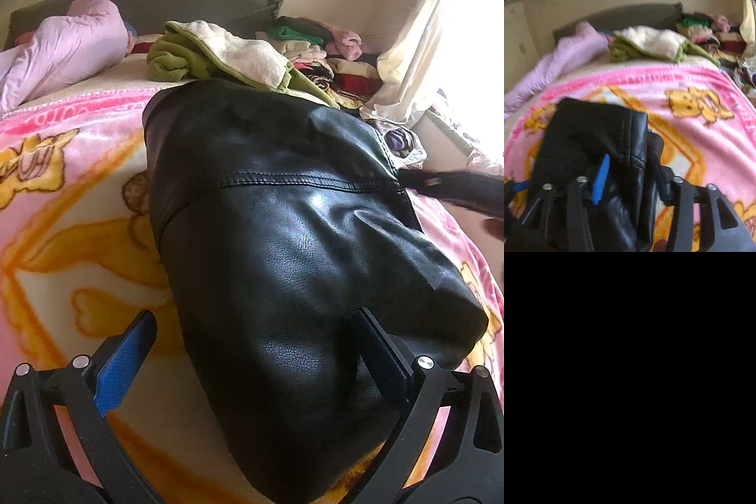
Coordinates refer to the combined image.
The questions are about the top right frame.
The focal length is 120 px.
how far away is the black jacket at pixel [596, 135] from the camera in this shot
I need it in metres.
Maybe 0.148 m.
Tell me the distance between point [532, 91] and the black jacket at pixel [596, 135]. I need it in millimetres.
Approximately 834 mm.
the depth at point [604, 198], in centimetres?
Close to 10.4 cm.
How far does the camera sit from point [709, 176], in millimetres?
Roughly 166 mm.
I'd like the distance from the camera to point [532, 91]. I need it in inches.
Depth: 23.9 in.
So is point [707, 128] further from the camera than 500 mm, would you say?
No
